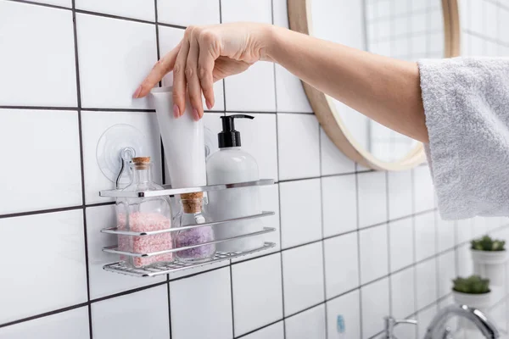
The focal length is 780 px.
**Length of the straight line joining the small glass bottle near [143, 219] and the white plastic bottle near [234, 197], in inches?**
~6 inches

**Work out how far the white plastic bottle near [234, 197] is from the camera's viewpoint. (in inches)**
~42 inches

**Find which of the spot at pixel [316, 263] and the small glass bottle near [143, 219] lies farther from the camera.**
the spot at pixel [316, 263]

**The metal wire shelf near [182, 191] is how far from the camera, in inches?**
~39 inches

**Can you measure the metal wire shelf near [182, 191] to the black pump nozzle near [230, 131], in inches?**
~5 inches

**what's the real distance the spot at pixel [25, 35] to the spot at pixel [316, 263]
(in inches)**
~25 inches

